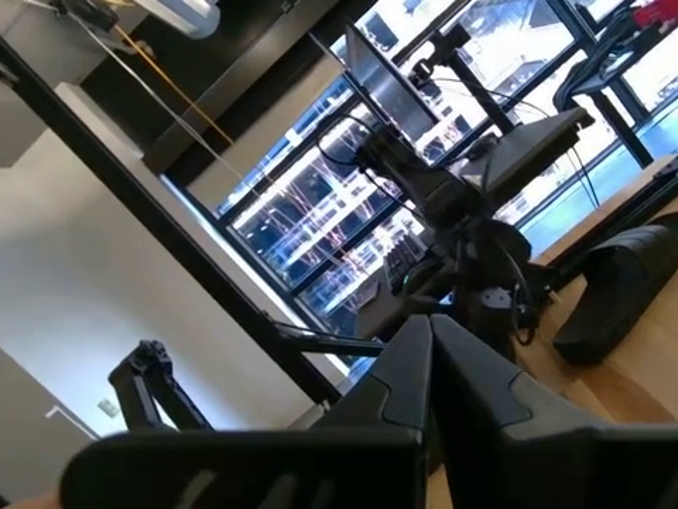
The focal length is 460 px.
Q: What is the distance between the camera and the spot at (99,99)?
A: 358.1 cm
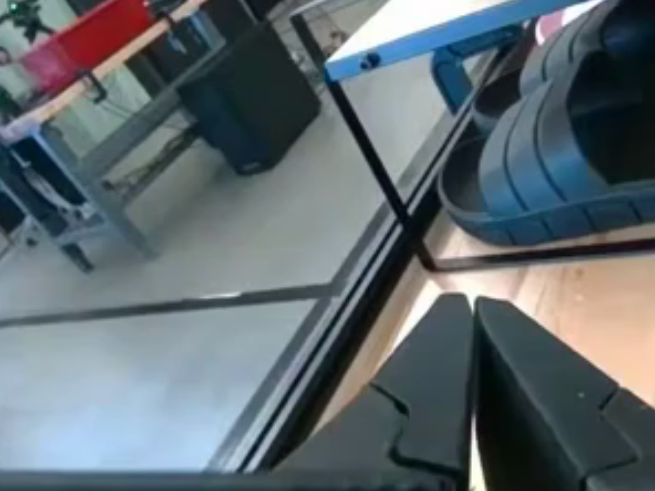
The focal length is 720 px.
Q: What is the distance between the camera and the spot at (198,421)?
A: 215.4 cm
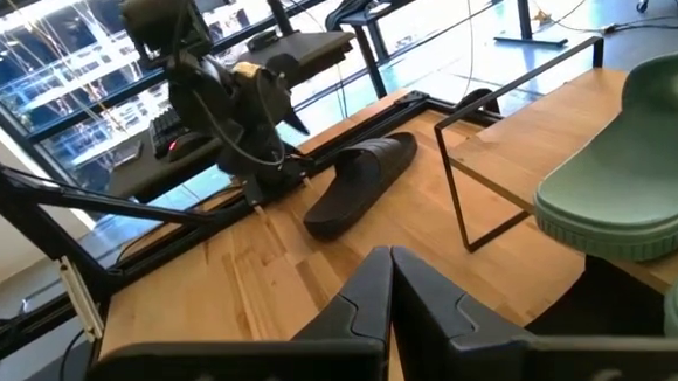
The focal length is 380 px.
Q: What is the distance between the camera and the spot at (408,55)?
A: 358.6 cm
